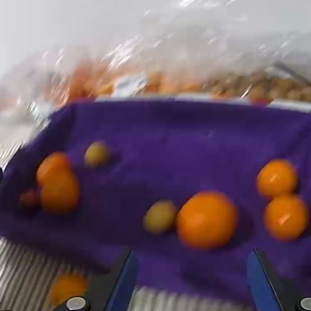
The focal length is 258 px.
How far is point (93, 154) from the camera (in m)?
0.261
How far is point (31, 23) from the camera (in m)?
0.388
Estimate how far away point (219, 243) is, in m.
0.179
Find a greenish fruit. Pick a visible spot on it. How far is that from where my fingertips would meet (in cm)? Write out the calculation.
Where the fingertips would meet: at (193, 259), depth ≈ 12.9 cm
Greenish fruit: at (160, 215), depth ≈ 19.8 cm
Ahead = object depth - fingertip depth = 19.8 - 12.9 = 6.9 cm
Right of the fingertips ≈ -2.5 cm
Down from the fingertips ≈ -1.5 cm
Distance = √(ahead² + right² + down²) = √(6.9² + (-2.5)² + (-1.5)²) = 7.5 cm
